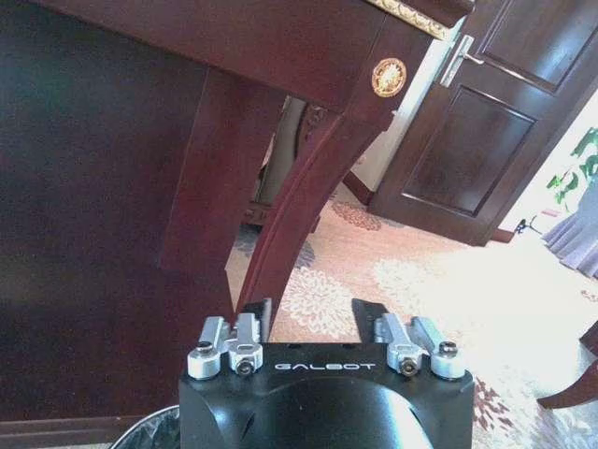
Estimate the camera's range to pixel (477, 112).
Options: 3.8 m | 1.8 m
1.8 m
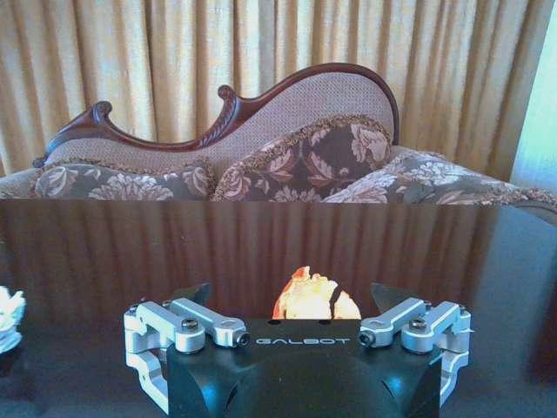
Estimate the camera's range to pixel (507, 28).
Options: 2.0 m | 1.1 m | 3.8 m | 0.6 m
2.0 m
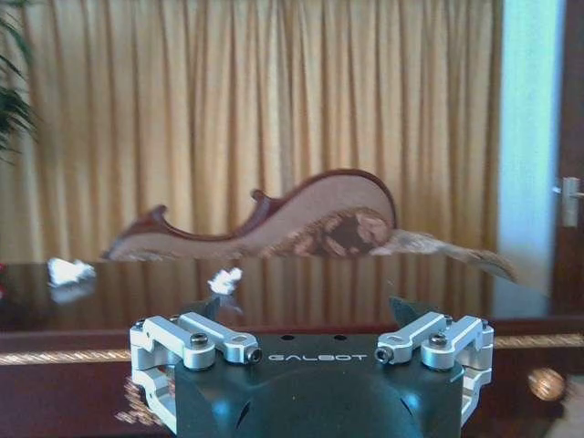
Estimate the camera's range to pixel (28, 54).
Options: 2.1 m | 1.1 m
2.1 m
